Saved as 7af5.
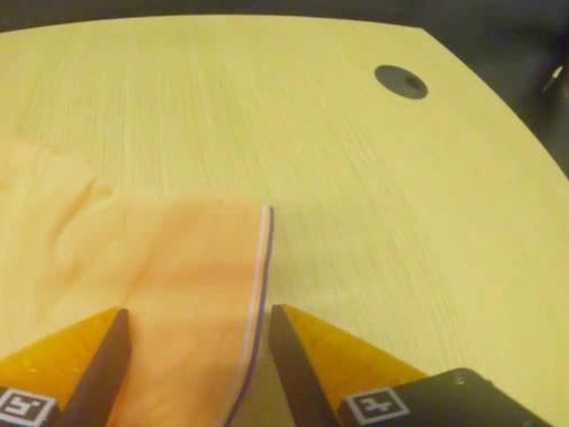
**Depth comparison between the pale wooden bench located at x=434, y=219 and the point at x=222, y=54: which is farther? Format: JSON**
{"estimate": "point at x=222, y=54"}

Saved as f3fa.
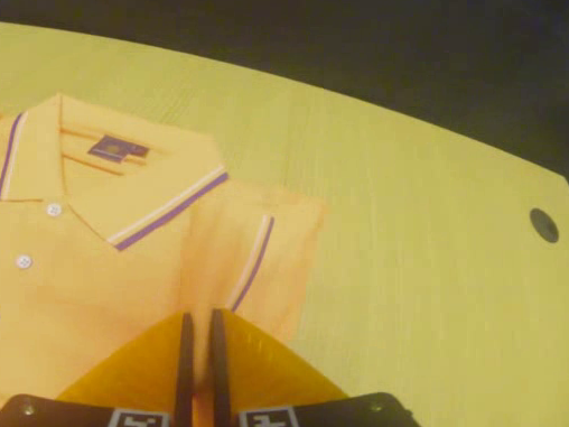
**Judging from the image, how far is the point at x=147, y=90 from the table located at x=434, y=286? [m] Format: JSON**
{"estimate_m": 0.320}

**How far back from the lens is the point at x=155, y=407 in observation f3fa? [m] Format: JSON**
{"estimate_m": 0.076}

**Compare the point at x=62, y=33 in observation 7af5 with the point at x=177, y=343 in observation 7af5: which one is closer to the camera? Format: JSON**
{"estimate": "point at x=177, y=343 in observation 7af5"}

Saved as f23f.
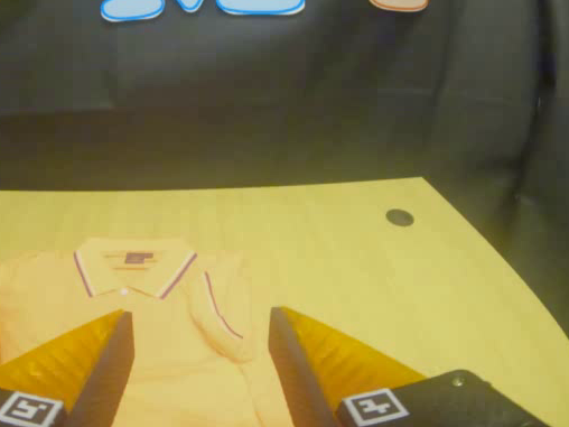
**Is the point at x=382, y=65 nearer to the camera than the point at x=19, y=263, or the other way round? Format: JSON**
{"estimate": "point at x=19, y=263"}

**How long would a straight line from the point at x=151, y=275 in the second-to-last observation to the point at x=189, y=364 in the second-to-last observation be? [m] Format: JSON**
{"estimate_m": 0.098}

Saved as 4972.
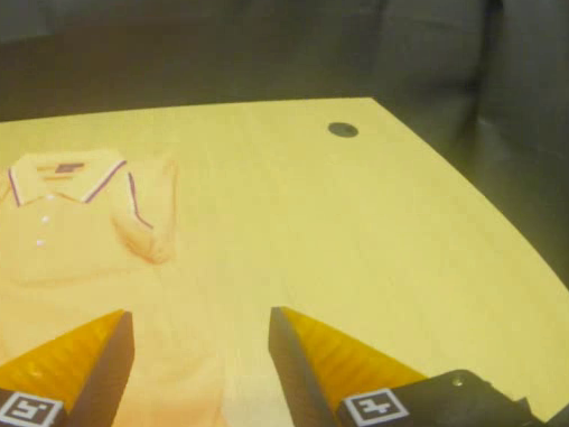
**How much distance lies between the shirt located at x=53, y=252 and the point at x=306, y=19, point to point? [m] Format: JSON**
{"estimate_m": 0.616}

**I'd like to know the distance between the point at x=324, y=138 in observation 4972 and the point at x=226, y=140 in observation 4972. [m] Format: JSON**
{"estimate_m": 0.162}

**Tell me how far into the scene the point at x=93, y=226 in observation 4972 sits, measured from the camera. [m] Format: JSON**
{"estimate_m": 0.364}

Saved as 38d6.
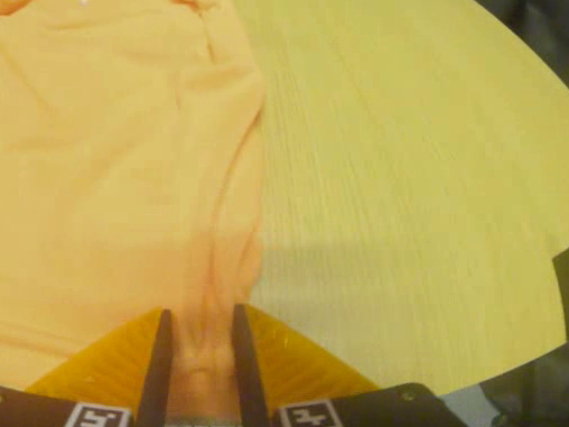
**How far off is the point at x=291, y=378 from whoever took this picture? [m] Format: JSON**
{"estimate_m": 0.098}

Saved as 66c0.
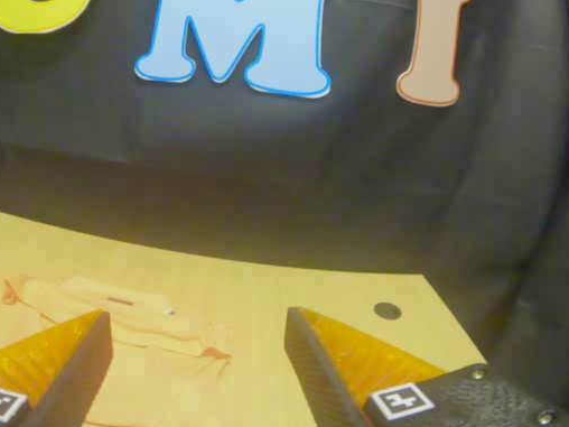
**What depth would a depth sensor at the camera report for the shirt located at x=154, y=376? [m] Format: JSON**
{"estimate_m": 0.376}

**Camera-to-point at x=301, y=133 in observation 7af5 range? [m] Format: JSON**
{"estimate_m": 0.223}

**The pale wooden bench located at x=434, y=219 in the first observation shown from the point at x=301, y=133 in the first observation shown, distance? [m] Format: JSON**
{"estimate_m": 0.103}

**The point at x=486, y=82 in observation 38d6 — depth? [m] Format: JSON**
{"estimate_m": 0.305}

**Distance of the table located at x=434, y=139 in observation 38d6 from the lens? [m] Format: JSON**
{"estimate_m": 0.244}

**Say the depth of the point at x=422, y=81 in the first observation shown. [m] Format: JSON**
{"estimate_m": 0.299}

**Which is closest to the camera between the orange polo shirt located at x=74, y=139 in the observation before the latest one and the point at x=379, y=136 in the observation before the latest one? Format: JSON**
{"estimate": "orange polo shirt located at x=74, y=139 in the observation before the latest one"}

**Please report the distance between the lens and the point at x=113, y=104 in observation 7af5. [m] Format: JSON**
{"estimate_m": 0.204}

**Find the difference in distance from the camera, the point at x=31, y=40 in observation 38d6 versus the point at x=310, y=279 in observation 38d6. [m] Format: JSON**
{"estimate_m": 0.057}

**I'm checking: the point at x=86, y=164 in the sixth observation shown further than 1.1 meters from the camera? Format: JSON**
{"estimate": false}

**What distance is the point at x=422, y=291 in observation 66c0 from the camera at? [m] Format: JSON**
{"estimate_m": 0.682}

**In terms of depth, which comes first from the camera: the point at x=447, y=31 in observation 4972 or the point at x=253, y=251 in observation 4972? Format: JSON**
{"estimate": "point at x=253, y=251 in observation 4972"}

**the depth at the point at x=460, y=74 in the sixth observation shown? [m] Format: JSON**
{"estimate_m": 0.606}

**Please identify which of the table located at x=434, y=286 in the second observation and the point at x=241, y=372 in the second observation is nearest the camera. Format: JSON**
{"estimate": "point at x=241, y=372 in the second observation"}

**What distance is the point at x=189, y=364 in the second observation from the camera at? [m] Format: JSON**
{"estimate_m": 0.101}

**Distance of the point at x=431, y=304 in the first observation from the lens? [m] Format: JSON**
{"estimate_m": 0.174}

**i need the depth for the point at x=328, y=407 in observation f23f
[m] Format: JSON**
{"estimate_m": 0.087}

